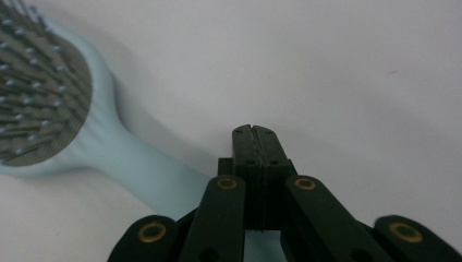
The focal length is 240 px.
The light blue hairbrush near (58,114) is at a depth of 12 centimetres.
